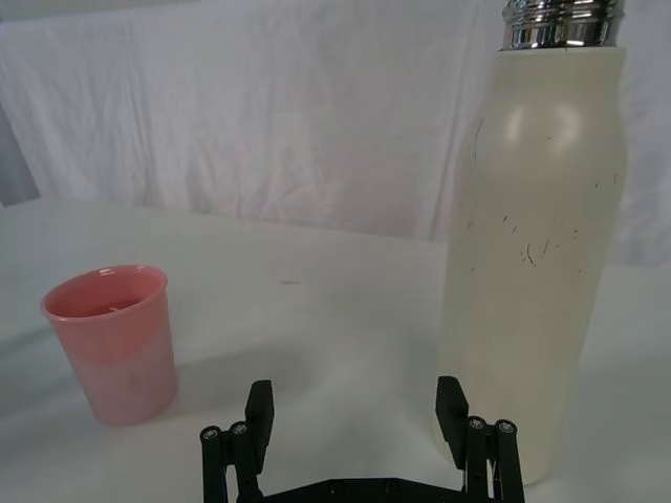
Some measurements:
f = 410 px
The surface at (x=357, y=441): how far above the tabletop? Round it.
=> around 0 inches
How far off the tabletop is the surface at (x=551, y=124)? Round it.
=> around 7 inches
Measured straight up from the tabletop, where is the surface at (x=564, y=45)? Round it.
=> around 8 inches
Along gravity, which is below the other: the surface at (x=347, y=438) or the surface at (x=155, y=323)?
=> the surface at (x=347, y=438)
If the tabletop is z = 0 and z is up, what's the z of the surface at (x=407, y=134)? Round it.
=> around 5 inches
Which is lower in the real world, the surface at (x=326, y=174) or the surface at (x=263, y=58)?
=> the surface at (x=326, y=174)
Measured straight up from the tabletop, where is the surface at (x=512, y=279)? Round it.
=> around 5 inches
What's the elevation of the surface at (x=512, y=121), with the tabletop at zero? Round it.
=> around 7 inches
